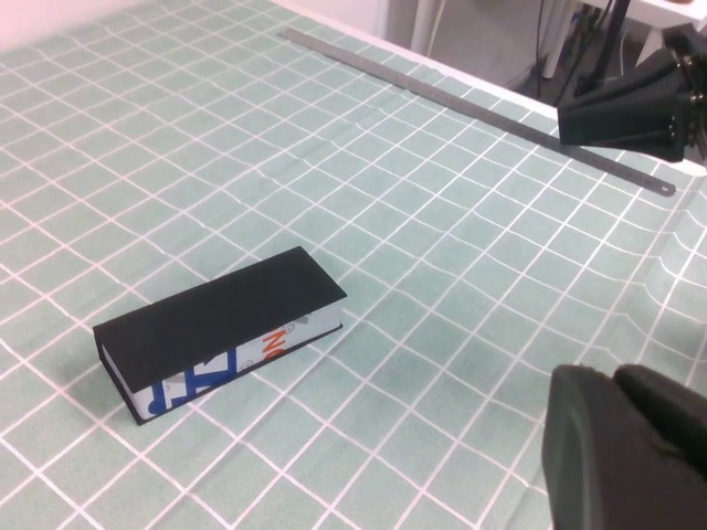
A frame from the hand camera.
Query: Can you see whether the point at 232,345 or the long grey metal strip at 441,93 is farther from the camera?
Result: The long grey metal strip at 441,93
Query: Can you see whether the point at 439,395 or the point at 631,454 is farther from the camera?
Result: The point at 439,395
Query: Can you see whether the point at 539,375 or the point at 667,221 is farther from the camera?
Result: The point at 667,221
